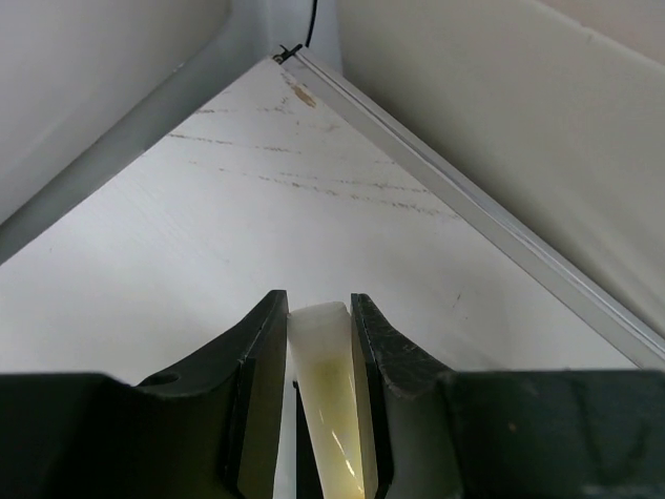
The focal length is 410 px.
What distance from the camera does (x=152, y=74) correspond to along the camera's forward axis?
43.0 cm

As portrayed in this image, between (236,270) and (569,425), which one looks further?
(236,270)

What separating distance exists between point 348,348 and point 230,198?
0.255 metres

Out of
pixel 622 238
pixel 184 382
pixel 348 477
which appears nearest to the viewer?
pixel 184 382

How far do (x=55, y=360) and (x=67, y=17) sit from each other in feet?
0.871

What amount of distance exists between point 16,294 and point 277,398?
1.024 ft

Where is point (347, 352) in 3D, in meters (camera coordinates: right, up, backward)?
(0.005, -0.036, -0.143)

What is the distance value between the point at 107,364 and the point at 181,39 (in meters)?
0.333

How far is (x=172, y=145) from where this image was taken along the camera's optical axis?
376mm

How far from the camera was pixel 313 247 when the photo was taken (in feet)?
1.180

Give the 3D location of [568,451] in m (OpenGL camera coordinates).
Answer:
(0.018, -0.015, -0.030)

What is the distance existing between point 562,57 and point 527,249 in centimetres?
18.0

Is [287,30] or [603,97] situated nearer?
[603,97]

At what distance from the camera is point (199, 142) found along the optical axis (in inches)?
14.94

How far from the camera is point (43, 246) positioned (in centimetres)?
33.6

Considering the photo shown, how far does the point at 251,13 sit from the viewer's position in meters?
0.502

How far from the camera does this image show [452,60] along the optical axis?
1.159 feet

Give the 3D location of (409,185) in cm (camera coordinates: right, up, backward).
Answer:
(7.2, 6.0, -38.9)

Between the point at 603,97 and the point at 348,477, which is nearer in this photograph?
the point at 348,477

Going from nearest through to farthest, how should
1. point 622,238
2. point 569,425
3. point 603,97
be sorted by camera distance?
point 569,425 < point 603,97 < point 622,238

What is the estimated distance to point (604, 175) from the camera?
314mm

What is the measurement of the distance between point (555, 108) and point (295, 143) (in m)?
0.219

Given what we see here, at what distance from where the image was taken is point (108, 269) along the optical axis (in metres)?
0.336
